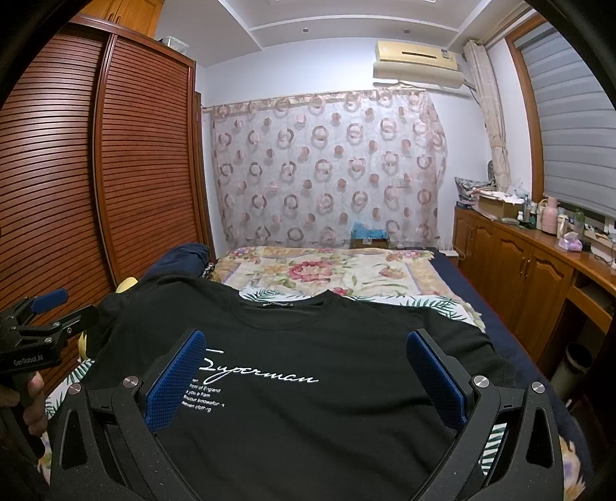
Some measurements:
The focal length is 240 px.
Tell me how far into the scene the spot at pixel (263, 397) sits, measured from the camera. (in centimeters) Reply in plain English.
The range from the camera to the spot at pixel (263, 397) is 25.8 cm.
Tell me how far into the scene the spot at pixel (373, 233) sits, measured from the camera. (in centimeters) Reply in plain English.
The range from the camera to the spot at pixel (373, 233) is 203.4 cm.
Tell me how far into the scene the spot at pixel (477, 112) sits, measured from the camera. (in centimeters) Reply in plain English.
The range from the camera to the spot at pixel (477, 112) is 151.0 cm.
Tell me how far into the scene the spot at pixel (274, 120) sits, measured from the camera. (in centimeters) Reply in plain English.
The range from the camera to the spot at pixel (274, 120) is 192.6 cm.
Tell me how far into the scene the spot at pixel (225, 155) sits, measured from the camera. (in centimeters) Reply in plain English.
The range from the camera to the spot at pixel (225, 155) is 209.0 cm.
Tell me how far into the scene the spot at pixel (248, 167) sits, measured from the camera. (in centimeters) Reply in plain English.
The range from the camera to the spot at pixel (248, 167) is 210.9 cm.
